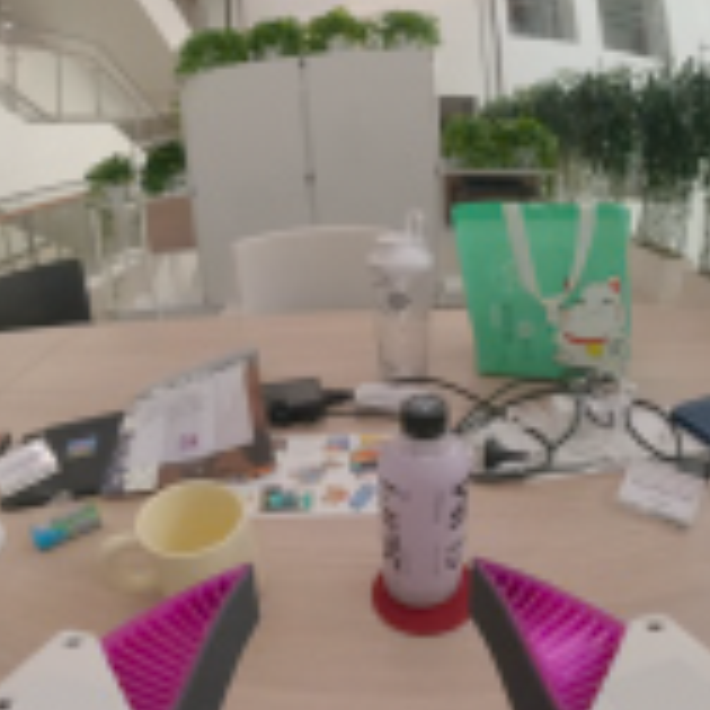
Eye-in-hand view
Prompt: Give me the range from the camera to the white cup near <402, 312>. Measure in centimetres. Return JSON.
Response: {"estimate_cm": 68.2}

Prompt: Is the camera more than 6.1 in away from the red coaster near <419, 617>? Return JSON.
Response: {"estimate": true}

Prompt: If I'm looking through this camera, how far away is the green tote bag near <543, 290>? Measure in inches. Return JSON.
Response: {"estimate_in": 25.9}

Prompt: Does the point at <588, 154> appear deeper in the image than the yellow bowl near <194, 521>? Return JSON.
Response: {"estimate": true}

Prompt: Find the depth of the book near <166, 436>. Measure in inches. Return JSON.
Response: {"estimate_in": 23.7}

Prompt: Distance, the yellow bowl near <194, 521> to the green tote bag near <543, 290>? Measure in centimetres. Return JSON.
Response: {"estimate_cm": 53.8}

